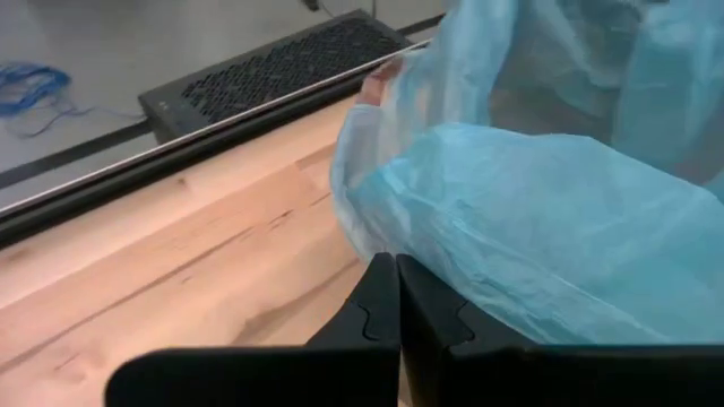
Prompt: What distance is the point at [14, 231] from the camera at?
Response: 307mm

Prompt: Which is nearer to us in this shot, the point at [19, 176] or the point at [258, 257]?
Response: the point at [258, 257]

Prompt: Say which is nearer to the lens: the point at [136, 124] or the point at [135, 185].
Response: the point at [135, 185]

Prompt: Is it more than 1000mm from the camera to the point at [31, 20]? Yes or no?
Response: yes

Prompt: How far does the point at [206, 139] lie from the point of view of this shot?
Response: 377mm

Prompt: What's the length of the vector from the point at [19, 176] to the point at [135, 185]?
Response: 1285mm

